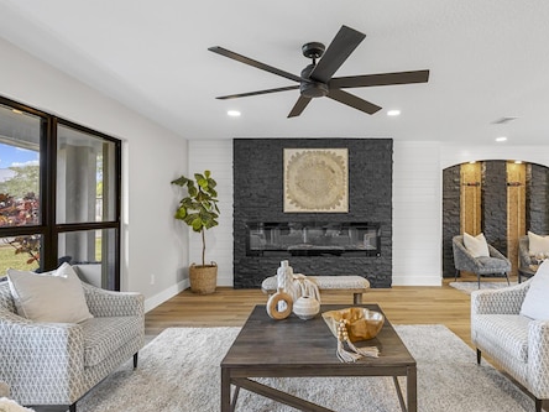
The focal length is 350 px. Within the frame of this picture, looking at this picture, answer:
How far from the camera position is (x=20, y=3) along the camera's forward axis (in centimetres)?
219

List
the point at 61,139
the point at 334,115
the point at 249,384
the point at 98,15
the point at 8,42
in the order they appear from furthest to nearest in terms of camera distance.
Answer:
the point at 334,115 > the point at 61,139 > the point at 8,42 > the point at 98,15 > the point at 249,384

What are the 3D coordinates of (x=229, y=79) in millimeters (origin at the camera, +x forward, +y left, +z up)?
(3177, 370, 1091)

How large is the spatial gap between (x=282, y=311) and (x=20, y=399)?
153cm

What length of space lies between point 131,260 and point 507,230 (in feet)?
20.3

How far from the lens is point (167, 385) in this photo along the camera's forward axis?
2.53 metres

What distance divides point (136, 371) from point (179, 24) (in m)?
2.46

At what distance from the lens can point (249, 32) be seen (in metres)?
2.37

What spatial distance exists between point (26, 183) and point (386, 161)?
4.44 meters

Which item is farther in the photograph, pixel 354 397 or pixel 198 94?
pixel 198 94

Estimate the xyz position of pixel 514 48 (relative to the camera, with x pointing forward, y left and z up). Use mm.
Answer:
(2348, -1708, 1113)

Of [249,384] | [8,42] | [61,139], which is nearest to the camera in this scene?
[249,384]

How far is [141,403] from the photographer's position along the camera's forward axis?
7.55 feet

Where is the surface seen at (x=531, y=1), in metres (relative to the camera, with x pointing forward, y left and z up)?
(1.82, -1.41, 1.12)

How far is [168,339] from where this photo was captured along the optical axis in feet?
11.3

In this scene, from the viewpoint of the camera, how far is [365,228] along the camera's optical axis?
17.9 ft

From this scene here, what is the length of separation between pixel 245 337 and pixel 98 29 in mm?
2151

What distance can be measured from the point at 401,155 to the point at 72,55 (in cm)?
453

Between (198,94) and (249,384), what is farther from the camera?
(198,94)

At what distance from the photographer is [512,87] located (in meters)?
3.06

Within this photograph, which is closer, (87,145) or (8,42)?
(8,42)

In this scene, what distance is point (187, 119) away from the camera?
461 cm

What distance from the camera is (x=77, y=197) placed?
3.59m
